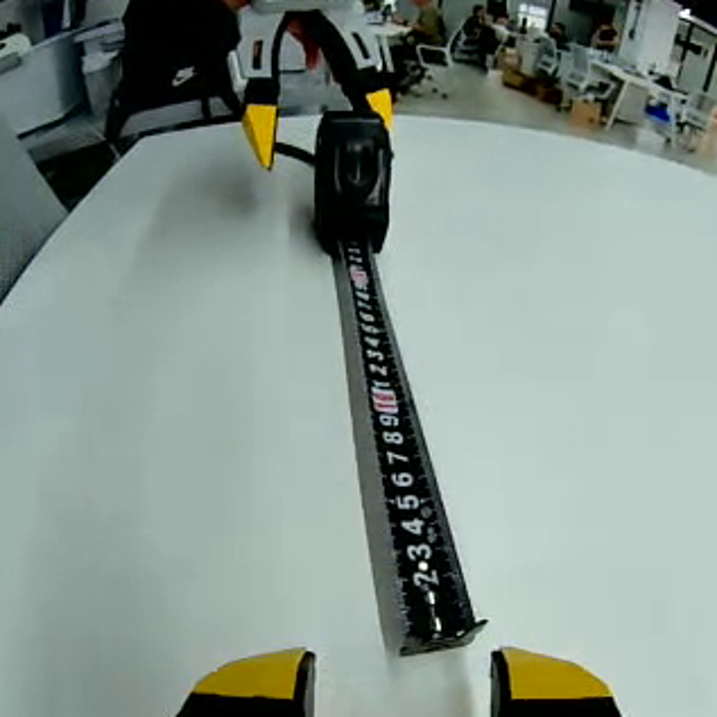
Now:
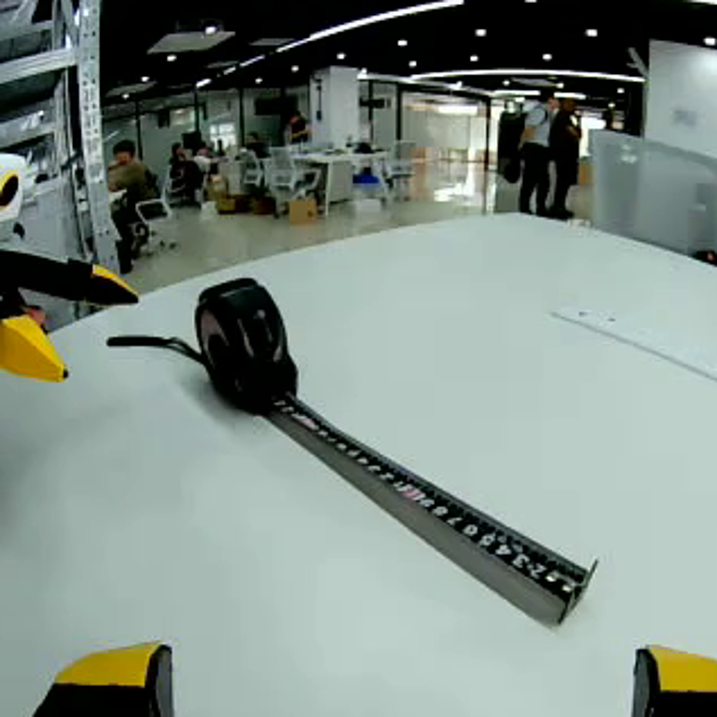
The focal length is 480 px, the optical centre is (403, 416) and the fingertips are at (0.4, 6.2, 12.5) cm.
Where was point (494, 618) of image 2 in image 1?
[352, 605]
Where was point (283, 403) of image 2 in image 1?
[356, 252]
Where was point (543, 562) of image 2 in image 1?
[442, 572]
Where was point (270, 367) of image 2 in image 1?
[353, 208]
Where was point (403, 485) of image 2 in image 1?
[386, 388]
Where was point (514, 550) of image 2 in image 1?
[425, 535]
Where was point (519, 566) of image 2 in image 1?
[410, 557]
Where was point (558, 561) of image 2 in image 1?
[457, 583]
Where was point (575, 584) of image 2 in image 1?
[448, 629]
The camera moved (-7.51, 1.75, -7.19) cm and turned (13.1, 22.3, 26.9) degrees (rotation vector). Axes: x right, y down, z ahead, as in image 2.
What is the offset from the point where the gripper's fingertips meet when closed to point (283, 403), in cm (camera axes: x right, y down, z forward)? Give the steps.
In image 1: (356, 252)
Lens distortion: small
Without the rotation = (356, 252) rotated by (-13.1, -22.3, -26.9) degrees = (108, 439)
Disparity in x = 108 - 283 = -175 px
Pixels from centre = 108 - 403 = -295 px
Depth = (focal length * move right - pixels from centre * move ahead) / disparity = (480 * (-7.51) - (-295) * (-7.19)) / (-175) = (-3604.8 - 2121.05) / (-175) = -5725.85 / (-175) = 32.7 cm
Right of the camera: about -8.4 cm
Down from the camera: about -0.9 cm
From the fingertips = (right, down, depth) - fingertips = (-8.4, -0.9, 32.7) - (0.4, 6.2, 12.5) = (-8.8, -7.1, 20.2) cm
If I closed now, would that point be between the fingertips? no
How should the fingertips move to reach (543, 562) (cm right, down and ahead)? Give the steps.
In image 1: (442, 572)
Lens distortion: small
Without the rotation = (442, 572) rotated by (-13.1, -22.3, -26.9) degrees = (356, 712)
Disparity in x = 356 - 543 = -187 px
Pixels from centre = 356 - 403 = -47 px
Depth = (focal length * move right - pixels from centre * move ahead) / disparity = (480 * (-7.51) - (-47) * (-7.19)) / (-187) = (-3604.8 - 337.93) / (-187) = -3942.73 / (-187) = 21.1 cm
Right of the camera: about 6.6 cm
Down from the camera: about 6.8 cm
From the fingertips = (right, down, depth) - fingertips = (6.6, 6.8, 21.1) - (0.4, 6.2, 12.5) = (6.2, 0.6, 8.6) cm
If I closed now, would that point be between the fingertips? no
